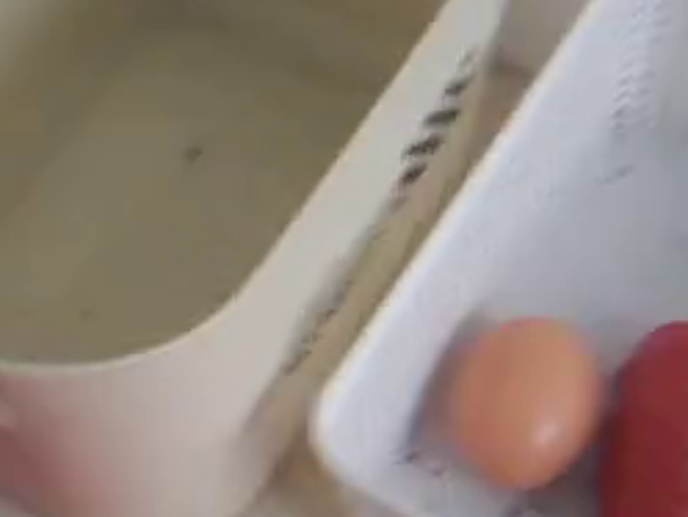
Prompt: Depth estimate for the red sausage, please.
Response: Around 39.5 cm.

Prompt: What would you say the width of the egg is?
Response: Around 5.2 cm.

Prompt: Estimate the real-world distance between the egg at [520, 402] and the red sausage at [664, 468].
Response: Around 4.6 cm.

